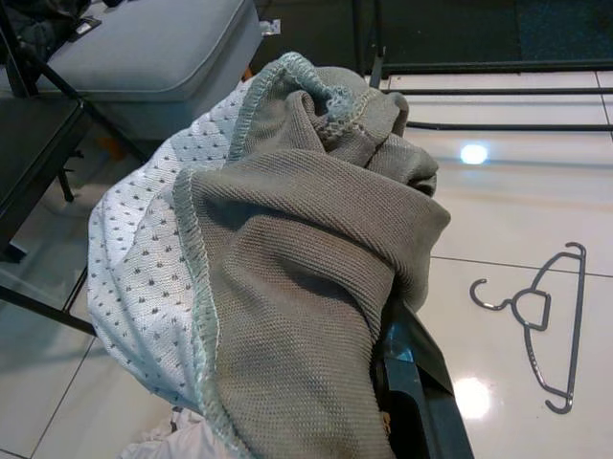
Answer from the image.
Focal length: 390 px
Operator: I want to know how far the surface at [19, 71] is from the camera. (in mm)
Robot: 719mm
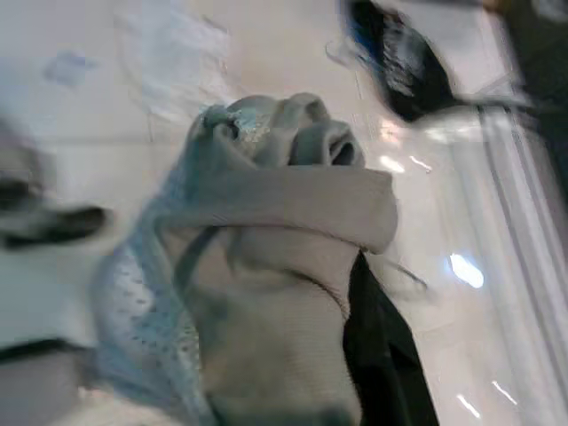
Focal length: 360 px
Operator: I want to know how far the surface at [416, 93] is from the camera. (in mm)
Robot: 979mm
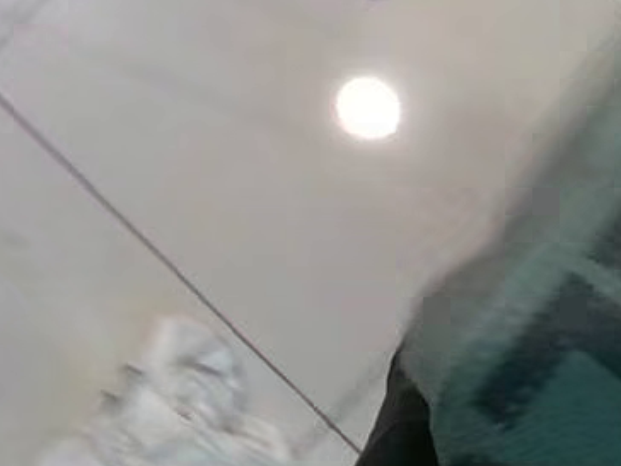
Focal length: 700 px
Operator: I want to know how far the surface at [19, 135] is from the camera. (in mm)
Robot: 791mm
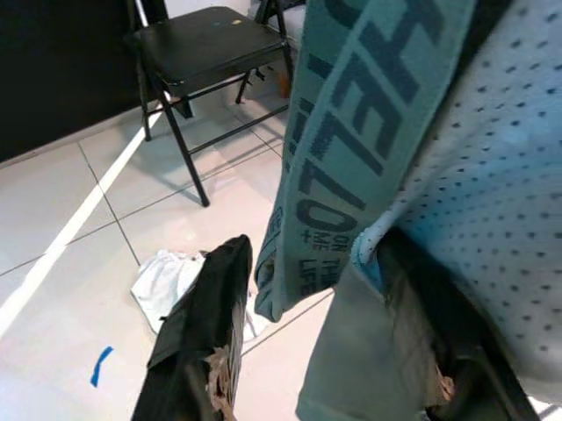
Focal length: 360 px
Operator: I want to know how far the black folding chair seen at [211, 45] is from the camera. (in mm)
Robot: 932mm
